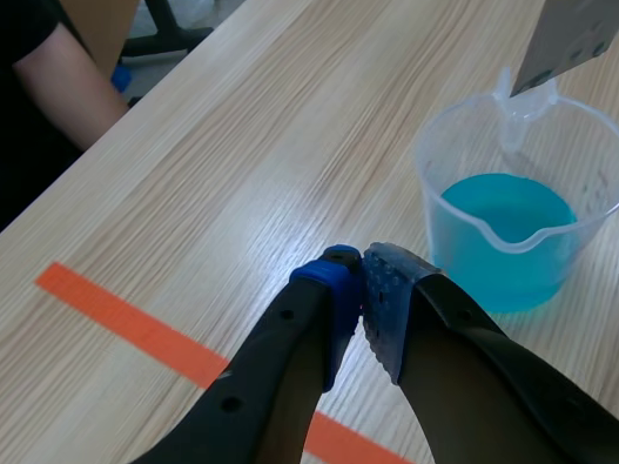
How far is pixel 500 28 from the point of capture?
0.402m

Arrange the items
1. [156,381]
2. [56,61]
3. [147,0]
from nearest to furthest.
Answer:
[156,381] → [56,61] → [147,0]

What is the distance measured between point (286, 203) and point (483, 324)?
9.76 inches

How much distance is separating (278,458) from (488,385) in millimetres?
36

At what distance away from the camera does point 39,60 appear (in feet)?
1.772

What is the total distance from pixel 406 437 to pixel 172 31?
1811 mm

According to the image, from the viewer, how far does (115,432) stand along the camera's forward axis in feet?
0.826

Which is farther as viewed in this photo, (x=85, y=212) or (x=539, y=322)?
(x=85, y=212)

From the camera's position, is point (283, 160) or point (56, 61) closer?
point (283, 160)

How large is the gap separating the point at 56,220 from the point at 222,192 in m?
0.130

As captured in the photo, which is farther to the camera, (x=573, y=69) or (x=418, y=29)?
(x=418, y=29)

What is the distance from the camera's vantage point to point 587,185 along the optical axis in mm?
226

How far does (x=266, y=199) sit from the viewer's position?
33.3 centimetres

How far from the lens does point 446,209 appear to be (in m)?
0.201

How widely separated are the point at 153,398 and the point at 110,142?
23.4 cm

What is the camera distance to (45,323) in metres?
0.302

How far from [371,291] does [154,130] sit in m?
0.332

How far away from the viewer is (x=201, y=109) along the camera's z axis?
0.405m

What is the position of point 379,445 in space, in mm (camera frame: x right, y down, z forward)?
(35, 106, 224)

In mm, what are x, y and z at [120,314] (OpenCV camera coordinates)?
(-120, 53, 296)

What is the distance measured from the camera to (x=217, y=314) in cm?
28.4

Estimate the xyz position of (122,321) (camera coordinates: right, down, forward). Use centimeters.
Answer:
(-11.8, 5.6, 29.3)

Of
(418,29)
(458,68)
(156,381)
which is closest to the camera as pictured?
(156,381)
